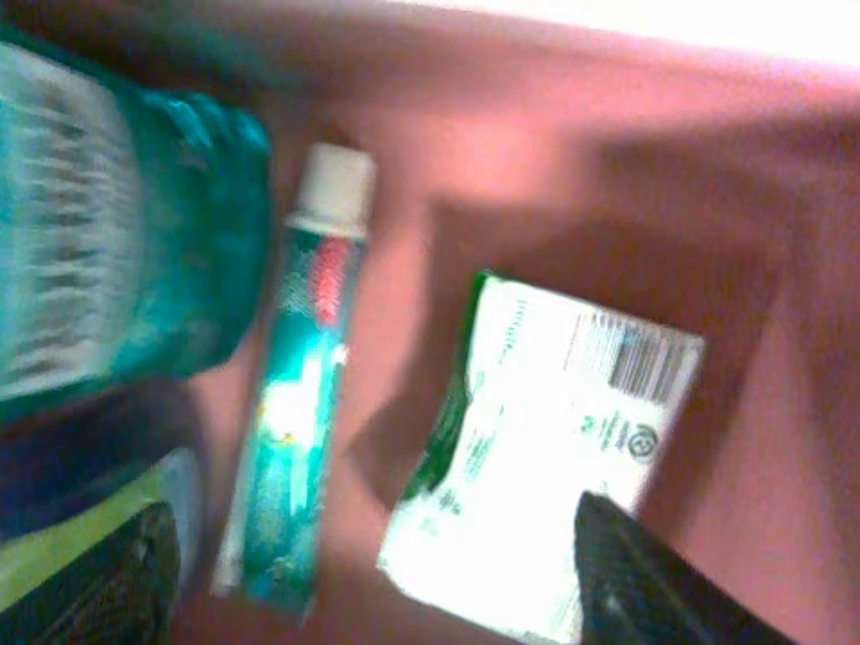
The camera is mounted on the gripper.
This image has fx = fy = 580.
<question>Would shifting the gripper to the right, as the camera sees it, shrink its sideways misalignment with the teal Listerine bottle @ (27,197)?</question>
<answer>no</answer>
<question>Would you need to add to the teal Listerine bottle @ (27,197)'s x-coordinate to reach the centre's x?</question>
<answer>yes</answer>
